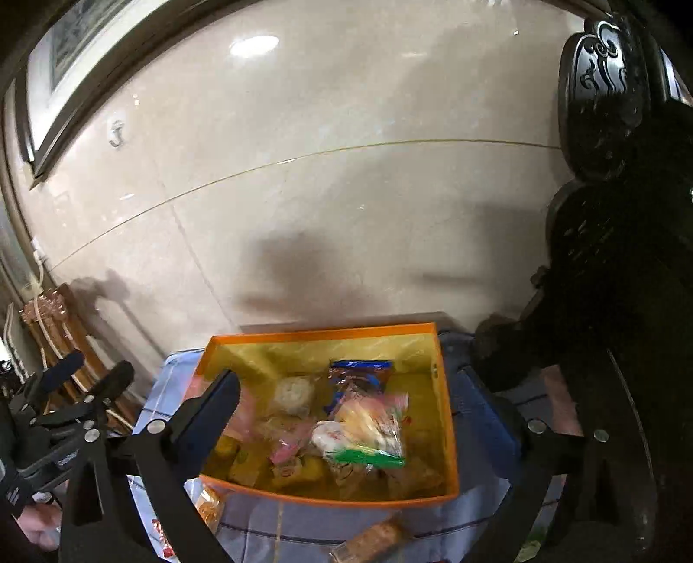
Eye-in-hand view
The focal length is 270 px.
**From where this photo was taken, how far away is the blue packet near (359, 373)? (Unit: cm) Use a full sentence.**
Measured from the camera, the blue packet near (359, 373) is 39.1 cm away.

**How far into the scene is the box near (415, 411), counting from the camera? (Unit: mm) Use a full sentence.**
From the viewpoint of this photo, the box near (415, 411) is 340 mm away.

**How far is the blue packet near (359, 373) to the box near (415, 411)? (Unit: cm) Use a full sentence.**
The blue packet near (359, 373) and the box near (415, 411) sit about 10.4 cm from each other.

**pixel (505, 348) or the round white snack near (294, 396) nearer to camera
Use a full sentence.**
Comparing pixel (505, 348) with the round white snack near (294, 396), the nearer to the camera is pixel (505, 348).

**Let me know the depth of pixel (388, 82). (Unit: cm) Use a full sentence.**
From the viewpoint of this photo, pixel (388, 82) is 20.2 cm away.

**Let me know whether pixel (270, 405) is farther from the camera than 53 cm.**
Nope.

